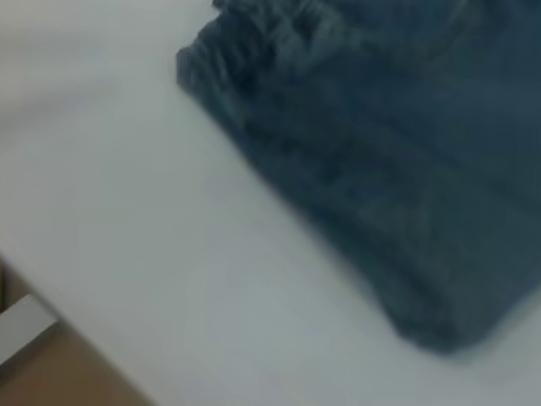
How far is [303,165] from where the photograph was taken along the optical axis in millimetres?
569

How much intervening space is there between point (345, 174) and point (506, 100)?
98 mm

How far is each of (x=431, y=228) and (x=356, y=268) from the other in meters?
0.046

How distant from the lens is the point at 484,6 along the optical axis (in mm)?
608

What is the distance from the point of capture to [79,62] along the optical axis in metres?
0.659

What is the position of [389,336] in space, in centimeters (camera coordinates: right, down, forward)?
(6.1, 6.9, 54.7)

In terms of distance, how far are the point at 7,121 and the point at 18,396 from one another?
97.7 cm

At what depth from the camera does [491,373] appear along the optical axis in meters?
0.534

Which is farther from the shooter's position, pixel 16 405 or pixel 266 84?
pixel 16 405

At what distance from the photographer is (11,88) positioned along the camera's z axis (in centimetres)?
65.1

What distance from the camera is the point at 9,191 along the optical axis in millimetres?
610

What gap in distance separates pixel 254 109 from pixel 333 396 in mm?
164

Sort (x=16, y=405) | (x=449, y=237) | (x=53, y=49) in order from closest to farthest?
(x=449, y=237) < (x=53, y=49) < (x=16, y=405)

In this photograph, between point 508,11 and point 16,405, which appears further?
point 16,405

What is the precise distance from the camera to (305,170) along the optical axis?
22.35 inches

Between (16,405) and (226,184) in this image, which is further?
(16,405)

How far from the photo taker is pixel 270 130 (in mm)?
582

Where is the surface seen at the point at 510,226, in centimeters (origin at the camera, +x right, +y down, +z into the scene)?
(12.2, 1.2, 53.4)

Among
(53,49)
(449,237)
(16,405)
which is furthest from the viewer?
(16,405)

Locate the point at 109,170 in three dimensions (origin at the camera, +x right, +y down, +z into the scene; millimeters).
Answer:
(-91, -18, 614)

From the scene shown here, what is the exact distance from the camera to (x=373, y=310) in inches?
21.87

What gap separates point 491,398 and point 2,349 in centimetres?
115.7

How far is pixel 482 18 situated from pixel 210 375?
25.3 centimetres
